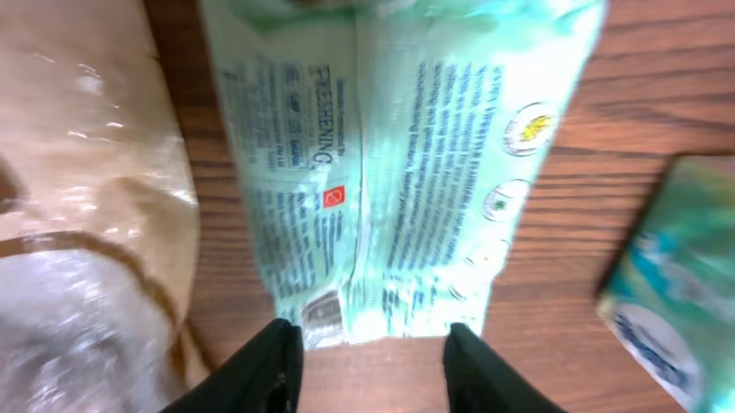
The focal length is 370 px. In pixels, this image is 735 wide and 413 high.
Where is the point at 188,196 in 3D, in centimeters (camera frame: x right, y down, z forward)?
(-5.4, -0.3, 11.2)

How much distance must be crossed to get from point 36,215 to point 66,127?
1.02 inches

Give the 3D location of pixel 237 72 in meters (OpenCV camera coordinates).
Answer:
(-0.025, -0.025, 0.069)

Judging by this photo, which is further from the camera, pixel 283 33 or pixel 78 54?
pixel 78 54

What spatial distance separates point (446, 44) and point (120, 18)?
7.5 centimetres

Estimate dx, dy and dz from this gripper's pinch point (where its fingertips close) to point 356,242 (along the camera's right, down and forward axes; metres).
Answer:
(-0.002, -0.024, 0.005)

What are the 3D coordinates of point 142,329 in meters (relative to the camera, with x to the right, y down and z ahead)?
(-0.074, 0.040, 0.121)

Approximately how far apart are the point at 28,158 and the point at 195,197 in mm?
40

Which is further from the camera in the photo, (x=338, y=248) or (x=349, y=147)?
(x=338, y=248)

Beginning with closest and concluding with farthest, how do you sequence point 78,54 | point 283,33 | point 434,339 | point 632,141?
point 283,33
point 78,54
point 632,141
point 434,339

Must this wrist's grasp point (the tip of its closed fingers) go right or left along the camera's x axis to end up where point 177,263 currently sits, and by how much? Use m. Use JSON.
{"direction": "left", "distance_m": 0.061}

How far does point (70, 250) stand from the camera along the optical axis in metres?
0.105

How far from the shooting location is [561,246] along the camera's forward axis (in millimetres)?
138

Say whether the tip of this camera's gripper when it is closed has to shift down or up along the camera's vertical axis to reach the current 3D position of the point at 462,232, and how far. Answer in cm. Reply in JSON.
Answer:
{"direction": "up", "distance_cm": 2.7}

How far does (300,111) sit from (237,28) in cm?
1.8

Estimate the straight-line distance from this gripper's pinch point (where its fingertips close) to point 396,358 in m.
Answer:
0.085

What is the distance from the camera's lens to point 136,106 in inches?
3.78

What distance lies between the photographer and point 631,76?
10.3 centimetres

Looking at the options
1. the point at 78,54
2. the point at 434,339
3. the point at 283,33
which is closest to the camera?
the point at 283,33

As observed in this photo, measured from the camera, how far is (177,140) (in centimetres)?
10.2

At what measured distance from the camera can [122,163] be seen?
102mm

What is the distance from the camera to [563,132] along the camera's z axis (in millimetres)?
111

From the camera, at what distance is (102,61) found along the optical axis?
90 millimetres

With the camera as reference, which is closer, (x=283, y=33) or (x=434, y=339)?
(x=283, y=33)

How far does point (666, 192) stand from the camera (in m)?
0.121

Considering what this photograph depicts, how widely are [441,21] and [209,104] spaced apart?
6.5 cm

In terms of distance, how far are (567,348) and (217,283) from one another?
0.529 feet
